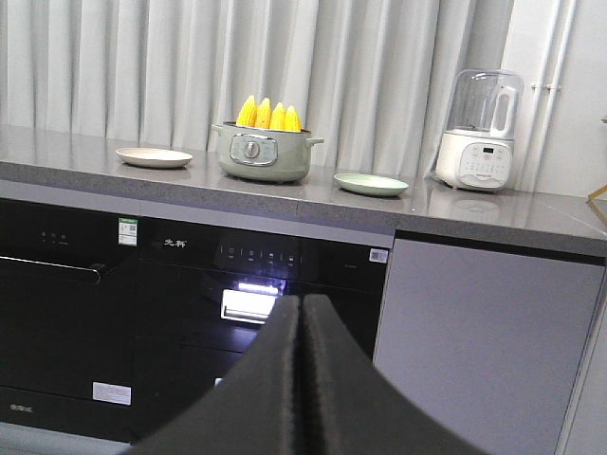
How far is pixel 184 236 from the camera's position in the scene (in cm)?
110.7

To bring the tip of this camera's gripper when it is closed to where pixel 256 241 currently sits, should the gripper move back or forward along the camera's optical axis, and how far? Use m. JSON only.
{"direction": "forward", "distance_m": 0.975}

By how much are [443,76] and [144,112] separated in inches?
40.75

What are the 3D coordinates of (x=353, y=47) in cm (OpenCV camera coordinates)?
(16.4, -55.0, 158.2)

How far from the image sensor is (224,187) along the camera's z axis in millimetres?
1087

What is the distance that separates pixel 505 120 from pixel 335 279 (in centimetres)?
75.7

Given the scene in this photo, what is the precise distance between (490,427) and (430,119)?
952mm

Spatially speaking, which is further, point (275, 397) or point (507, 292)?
point (507, 292)

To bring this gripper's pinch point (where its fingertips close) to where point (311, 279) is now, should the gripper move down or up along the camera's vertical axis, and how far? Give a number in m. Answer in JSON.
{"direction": "down", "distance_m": 0.125}

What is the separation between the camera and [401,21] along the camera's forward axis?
5.122 ft

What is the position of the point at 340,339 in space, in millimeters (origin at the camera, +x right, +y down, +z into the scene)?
(7, 25, 94)

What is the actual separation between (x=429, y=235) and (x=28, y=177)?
91.7 cm

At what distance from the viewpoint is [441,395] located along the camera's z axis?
45.07 inches

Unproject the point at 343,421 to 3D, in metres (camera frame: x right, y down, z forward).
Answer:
(0.006, 0.029, 0.067)

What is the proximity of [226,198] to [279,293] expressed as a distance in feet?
0.847

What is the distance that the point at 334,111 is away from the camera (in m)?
1.605

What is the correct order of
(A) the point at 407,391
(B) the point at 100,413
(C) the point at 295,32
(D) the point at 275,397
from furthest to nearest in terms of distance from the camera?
(C) the point at 295,32, (B) the point at 100,413, (A) the point at 407,391, (D) the point at 275,397

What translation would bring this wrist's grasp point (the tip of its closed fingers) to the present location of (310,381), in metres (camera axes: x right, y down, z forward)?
(0.001, 0.002, -0.031)

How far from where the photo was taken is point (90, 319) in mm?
1175

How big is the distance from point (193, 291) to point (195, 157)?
0.504 metres

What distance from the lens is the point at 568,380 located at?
110.5 centimetres

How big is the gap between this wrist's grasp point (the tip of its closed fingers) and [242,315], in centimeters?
105.7

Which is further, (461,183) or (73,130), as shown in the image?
(73,130)

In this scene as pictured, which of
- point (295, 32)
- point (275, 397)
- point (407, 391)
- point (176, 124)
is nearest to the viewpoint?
point (275, 397)

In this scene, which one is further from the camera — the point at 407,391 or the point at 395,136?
the point at 395,136

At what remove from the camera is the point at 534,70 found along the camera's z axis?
1538 mm

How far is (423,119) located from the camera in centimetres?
160.3
